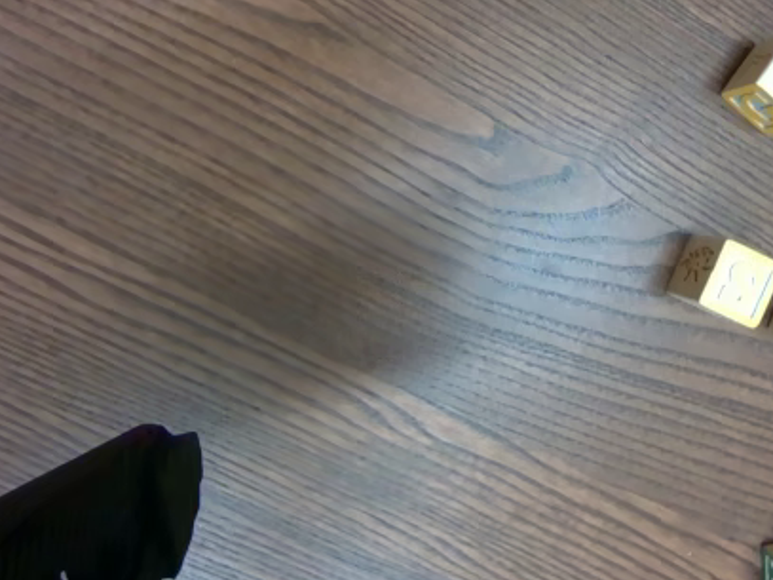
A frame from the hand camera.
Looking down the gripper's axis, how far ahead of the tips is the yellow cube at 726,278, in centimetres? Leave out the unit.
15.8
What side-to-side motion aligns the claw with the yellow cube at 726,278, in centimetres? Leave out the unit. Positive means right.
10.4
